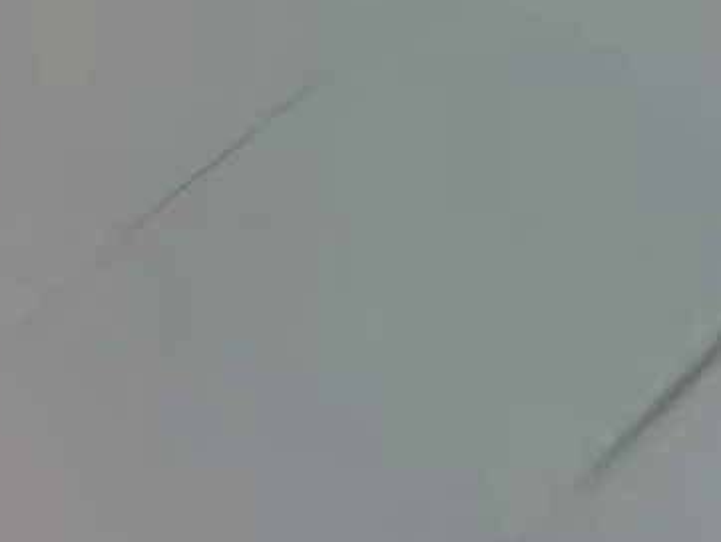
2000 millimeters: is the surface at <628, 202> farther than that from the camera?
no
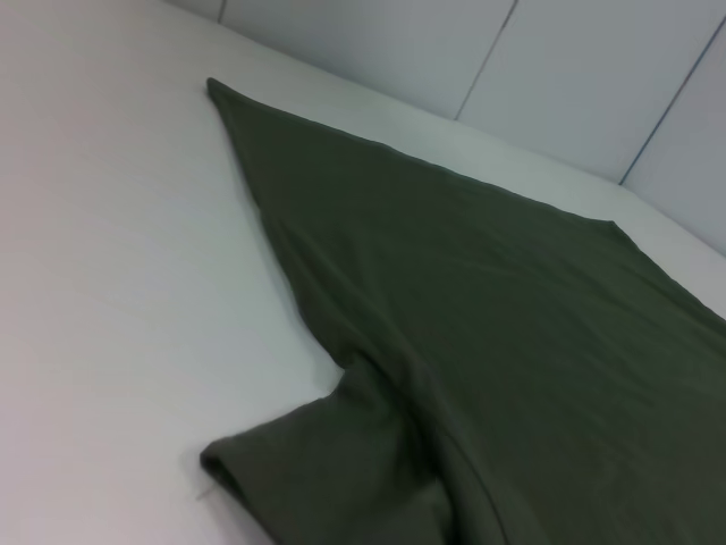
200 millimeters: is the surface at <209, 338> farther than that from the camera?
yes
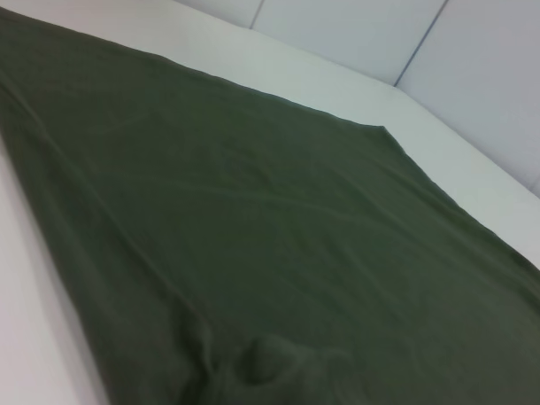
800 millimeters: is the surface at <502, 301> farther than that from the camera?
no
